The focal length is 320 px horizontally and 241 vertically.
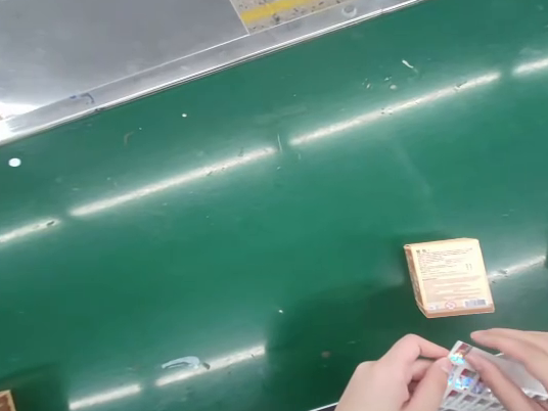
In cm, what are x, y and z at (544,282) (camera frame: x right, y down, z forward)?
(34.2, 12.9, 33.6)

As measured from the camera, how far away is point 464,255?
12.02 inches

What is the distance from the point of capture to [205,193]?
47.5 cm

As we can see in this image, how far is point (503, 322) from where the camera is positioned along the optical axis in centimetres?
33.6

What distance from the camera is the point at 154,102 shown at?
518 mm

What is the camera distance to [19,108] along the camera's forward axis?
1.886ft

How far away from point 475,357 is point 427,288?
0.359 ft

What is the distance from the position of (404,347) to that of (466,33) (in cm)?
50.8

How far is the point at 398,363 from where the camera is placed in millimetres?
201

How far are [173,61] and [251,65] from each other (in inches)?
4.50

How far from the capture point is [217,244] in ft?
1.491

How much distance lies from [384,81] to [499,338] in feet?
1.382

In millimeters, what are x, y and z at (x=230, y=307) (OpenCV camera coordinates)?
(-56, 181, 434)

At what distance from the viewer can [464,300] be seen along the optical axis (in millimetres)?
295

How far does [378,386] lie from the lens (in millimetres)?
193

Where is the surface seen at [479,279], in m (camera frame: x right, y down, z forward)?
(0.216, 0.103, 0.295)

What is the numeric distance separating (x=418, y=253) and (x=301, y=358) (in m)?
0.243
